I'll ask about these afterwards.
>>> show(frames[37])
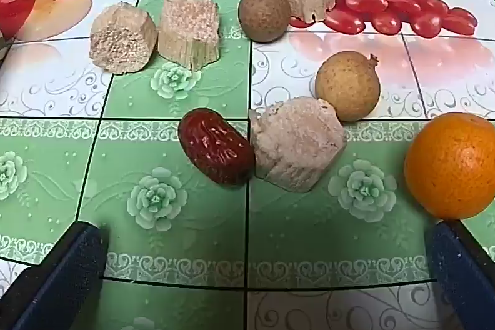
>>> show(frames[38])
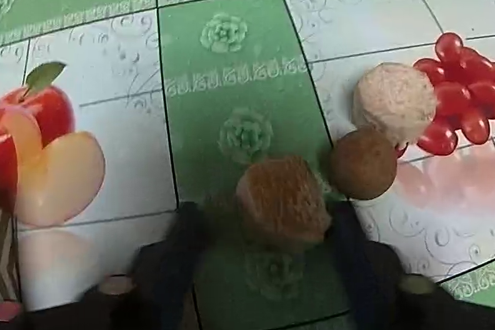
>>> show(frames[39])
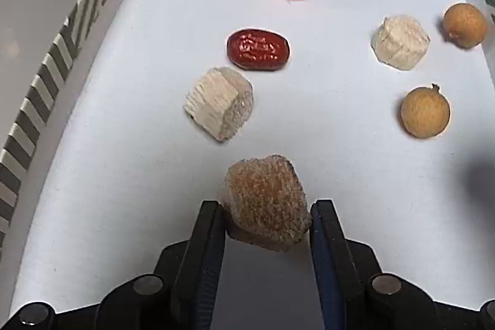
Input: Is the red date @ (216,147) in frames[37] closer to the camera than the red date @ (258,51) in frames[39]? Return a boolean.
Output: True
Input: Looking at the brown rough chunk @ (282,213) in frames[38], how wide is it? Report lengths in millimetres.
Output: Around 26 mm
